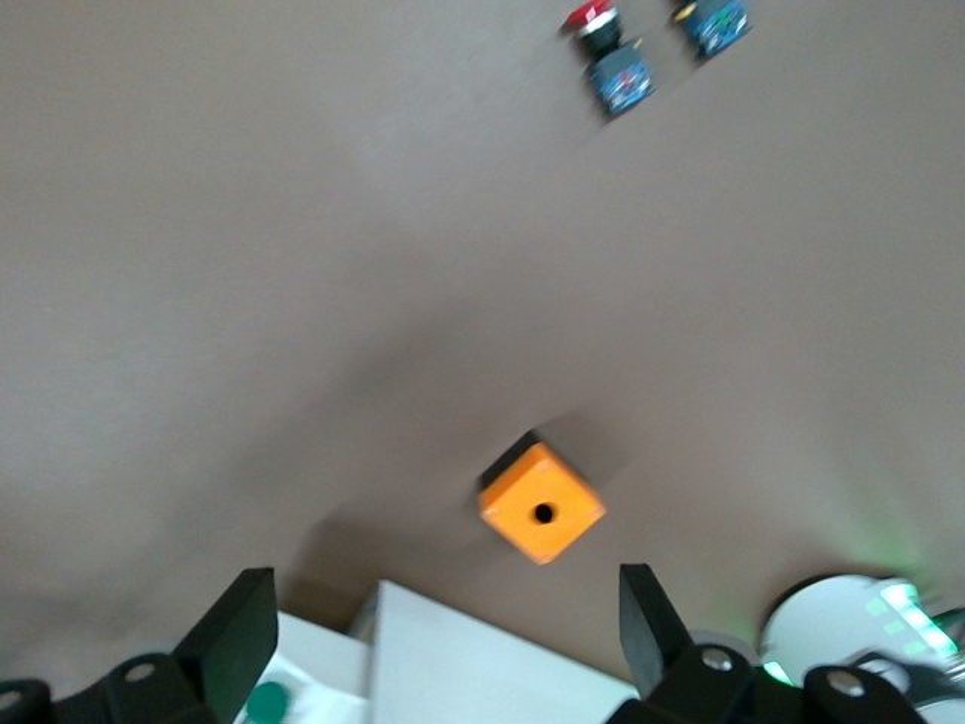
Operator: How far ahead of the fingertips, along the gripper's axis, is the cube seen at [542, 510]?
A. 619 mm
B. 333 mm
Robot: B.
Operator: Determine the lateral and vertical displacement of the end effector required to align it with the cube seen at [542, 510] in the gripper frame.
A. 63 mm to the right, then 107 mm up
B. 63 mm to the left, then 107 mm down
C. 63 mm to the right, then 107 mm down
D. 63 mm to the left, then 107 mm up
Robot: C.
